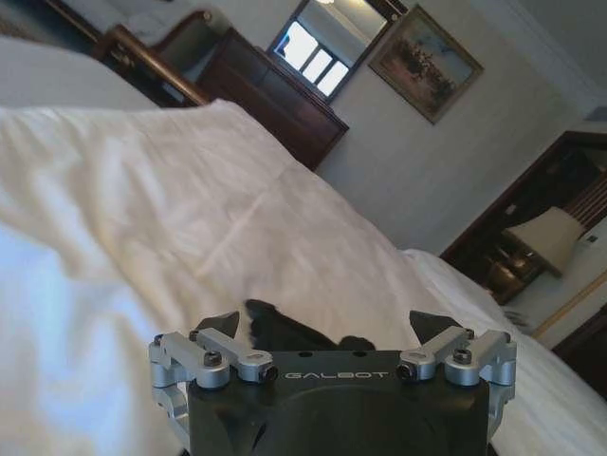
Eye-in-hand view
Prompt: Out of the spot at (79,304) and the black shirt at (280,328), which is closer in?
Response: the spot at (79,304)

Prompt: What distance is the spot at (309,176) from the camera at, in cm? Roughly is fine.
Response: 134 centimeters

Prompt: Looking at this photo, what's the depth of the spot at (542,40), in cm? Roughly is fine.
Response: 308 centimeters

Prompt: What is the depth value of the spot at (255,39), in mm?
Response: 3133 millimeters

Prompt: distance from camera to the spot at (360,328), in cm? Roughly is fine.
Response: 58 centimeters

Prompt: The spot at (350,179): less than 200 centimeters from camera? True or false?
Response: false

